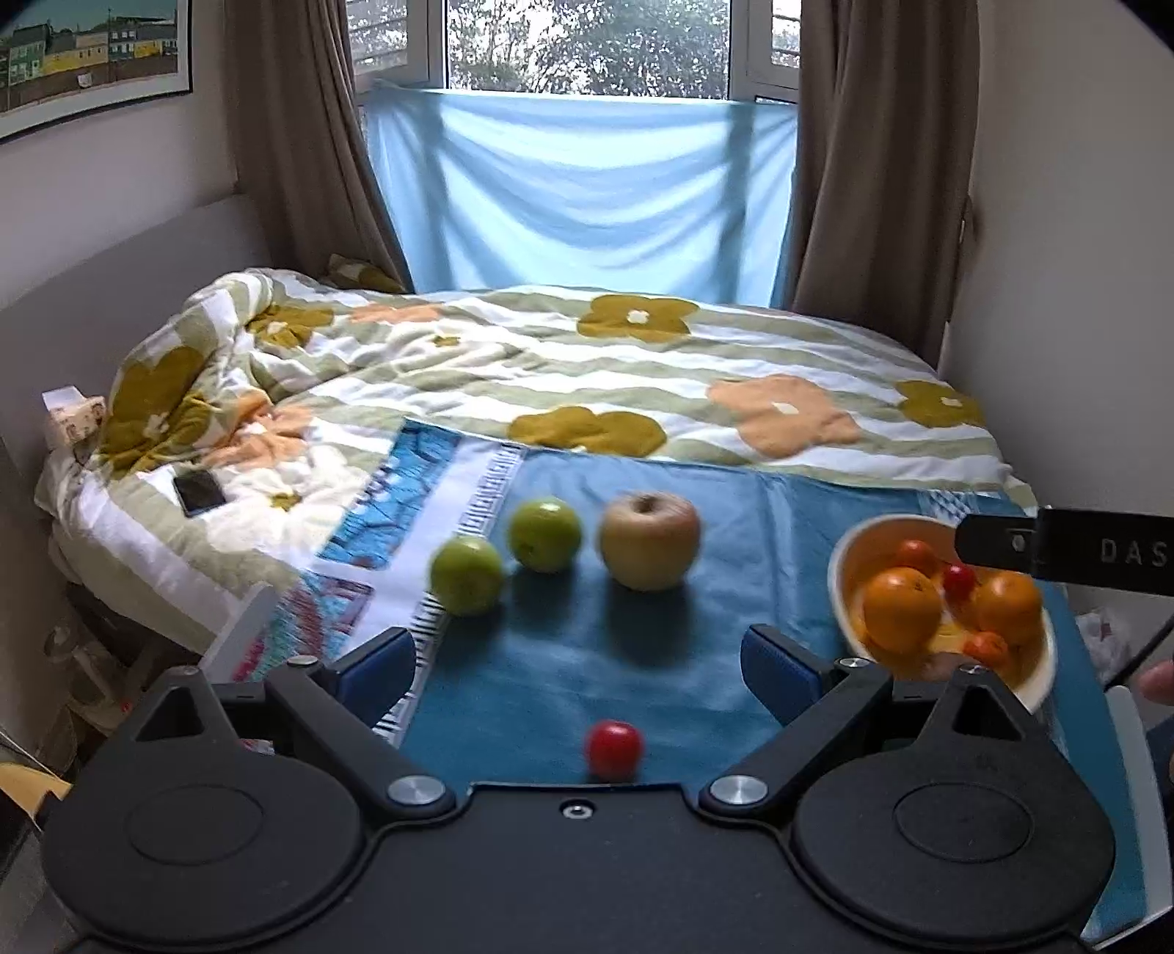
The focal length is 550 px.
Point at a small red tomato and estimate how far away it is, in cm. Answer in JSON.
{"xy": [613, 748], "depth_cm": 27.3}
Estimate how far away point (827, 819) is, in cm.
5.3
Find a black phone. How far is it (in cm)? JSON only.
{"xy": [200, 492], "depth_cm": 78.0}
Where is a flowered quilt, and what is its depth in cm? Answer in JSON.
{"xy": [660, 368], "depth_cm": 107.1}
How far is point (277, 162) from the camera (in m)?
1.313
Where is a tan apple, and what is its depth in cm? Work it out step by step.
Location: (651, 541)
Opposite edges: (597, 542), (700, 542)
Size in pixels = 700 − 597 = 103 px
Physical size ≈ 7.0 cm
Distance = focal length × physical size ÷ size in pixels = 550 × 7.0 ÷ 103 = 37.4 cm
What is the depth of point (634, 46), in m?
1.173
